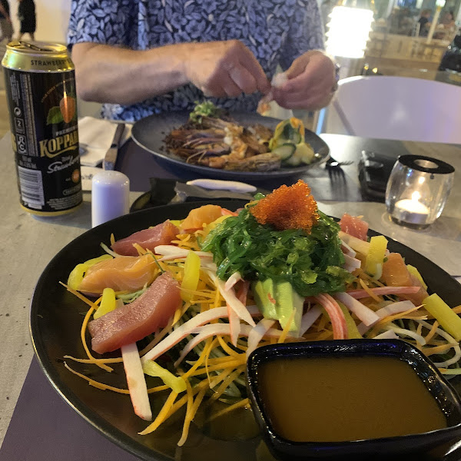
From where the picture was taken, point (x=294, y=134) is about 804 mm away.
The tuna slice at (x=137, y=316) lies at roughly 498 mm from the camera.
distance from the tuna slice at (x=137, y=316) to the black plate at (x=171, y=121) is roughly 435 mm
Judging by eye, point (x=220, y=383) is 480 mm from the camera.
Point (x=77, y=362) sits 477 mm from the camera.
Of the black plate at (x=171, y=121) and point (x=94, y=367), the one with the larger depth is the black plate at (x=171, y=121).
